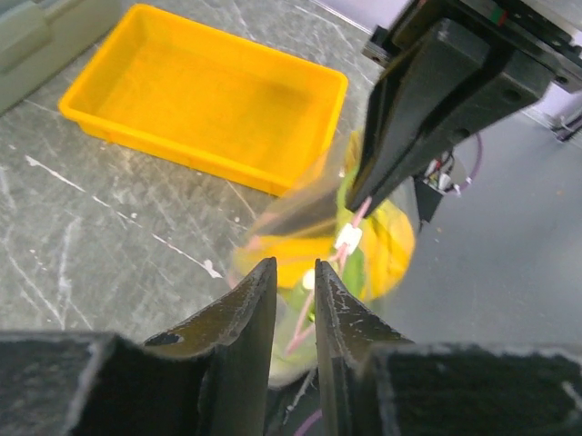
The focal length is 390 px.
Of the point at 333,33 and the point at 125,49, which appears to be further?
the point at 333,33

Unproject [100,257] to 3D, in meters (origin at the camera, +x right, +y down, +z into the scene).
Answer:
(-0.249, 0.052, 0.527)

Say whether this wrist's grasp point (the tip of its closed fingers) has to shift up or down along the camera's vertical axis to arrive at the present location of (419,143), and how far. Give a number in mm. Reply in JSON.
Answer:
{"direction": "up", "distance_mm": 56}

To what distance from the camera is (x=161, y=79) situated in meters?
0.666

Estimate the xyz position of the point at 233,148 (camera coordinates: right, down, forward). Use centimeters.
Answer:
(-9.1, -11.1, 63.1)

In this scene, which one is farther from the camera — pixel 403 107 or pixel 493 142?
pixel 493 142

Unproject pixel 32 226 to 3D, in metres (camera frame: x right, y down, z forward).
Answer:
(-0.339, 0.011, 0.530)

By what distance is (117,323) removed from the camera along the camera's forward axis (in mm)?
496

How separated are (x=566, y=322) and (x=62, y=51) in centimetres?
89.8

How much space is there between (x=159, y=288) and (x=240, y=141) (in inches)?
10.31

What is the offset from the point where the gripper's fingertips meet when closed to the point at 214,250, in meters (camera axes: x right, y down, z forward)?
(-0.109, 0.027, 0.407)

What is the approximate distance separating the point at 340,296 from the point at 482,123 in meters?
0.123

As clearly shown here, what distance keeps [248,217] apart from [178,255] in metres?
0.113

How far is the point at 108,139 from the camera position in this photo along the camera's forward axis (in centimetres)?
58.6

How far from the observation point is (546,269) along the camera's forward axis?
2.082 feet

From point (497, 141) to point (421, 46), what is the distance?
682 mm

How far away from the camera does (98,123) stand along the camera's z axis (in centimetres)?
54.3

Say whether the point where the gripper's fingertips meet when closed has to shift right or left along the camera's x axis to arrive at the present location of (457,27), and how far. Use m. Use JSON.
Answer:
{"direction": "right", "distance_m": 0.062}

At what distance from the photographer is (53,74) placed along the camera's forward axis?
0.628m

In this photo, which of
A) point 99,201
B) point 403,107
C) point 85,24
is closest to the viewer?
point 403,107

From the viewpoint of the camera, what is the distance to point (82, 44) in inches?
25.45

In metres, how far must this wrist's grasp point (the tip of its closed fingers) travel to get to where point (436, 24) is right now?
0.112

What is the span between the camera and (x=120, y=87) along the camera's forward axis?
64.5 cm

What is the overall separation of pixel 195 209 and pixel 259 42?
37.1cm

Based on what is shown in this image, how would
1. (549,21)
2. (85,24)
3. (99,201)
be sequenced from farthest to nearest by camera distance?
(85,24) → (99,201) → (549,21)

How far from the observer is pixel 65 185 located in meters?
0.562

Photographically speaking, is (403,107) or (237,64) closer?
(403,107)
